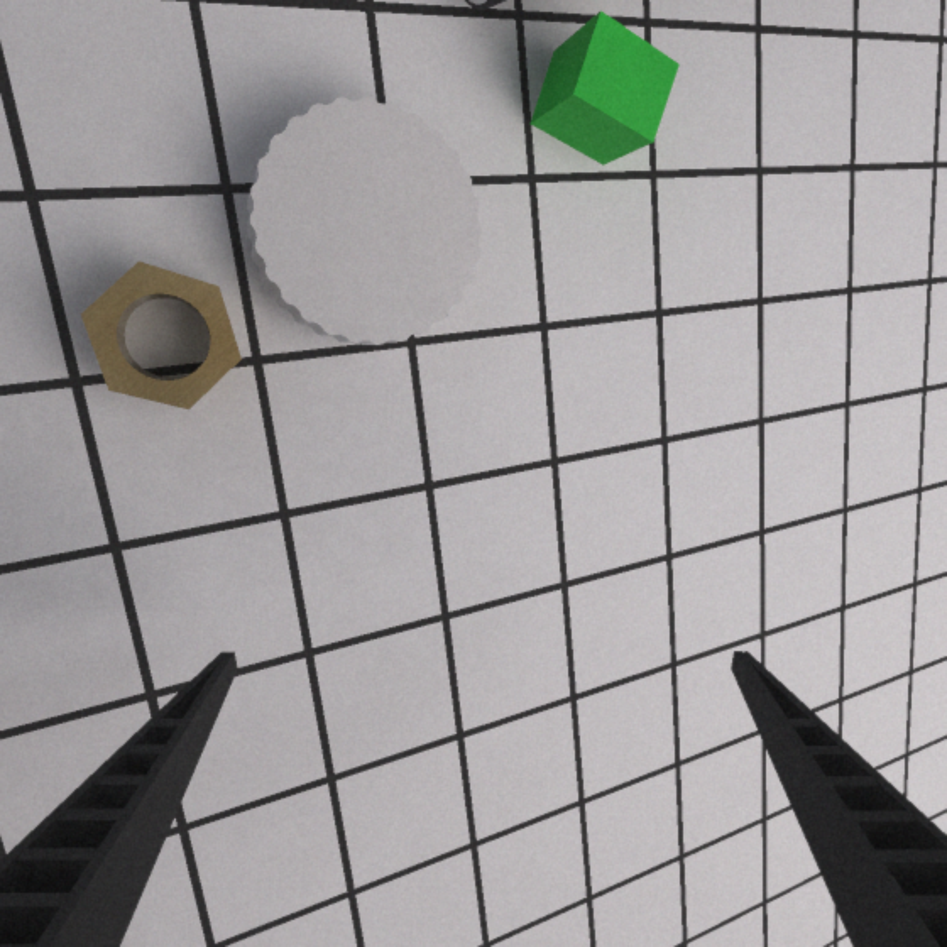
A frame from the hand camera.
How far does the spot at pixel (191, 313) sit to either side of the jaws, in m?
left: 0.064 meters
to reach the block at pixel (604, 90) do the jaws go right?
yes
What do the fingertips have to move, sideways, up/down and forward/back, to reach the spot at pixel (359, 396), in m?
left: 0.030 meters, then up: 0.044 meters, then forward: 0.044 meters
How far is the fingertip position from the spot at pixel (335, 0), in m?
0.145 meters
